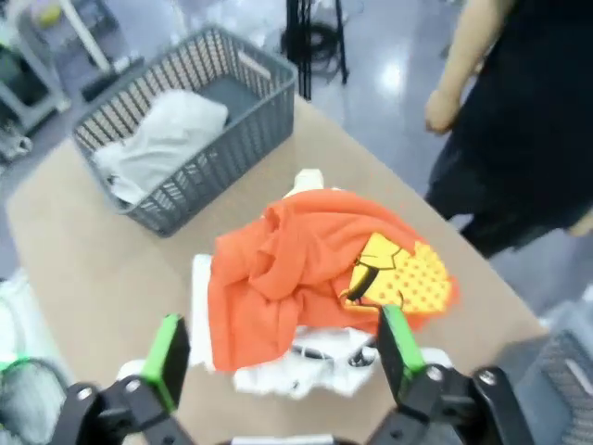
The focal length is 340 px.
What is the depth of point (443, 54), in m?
1.766
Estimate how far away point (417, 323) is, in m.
0.353
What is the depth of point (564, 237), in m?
1.317
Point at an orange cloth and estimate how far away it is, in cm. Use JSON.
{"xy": [283, 268], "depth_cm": 31.2}
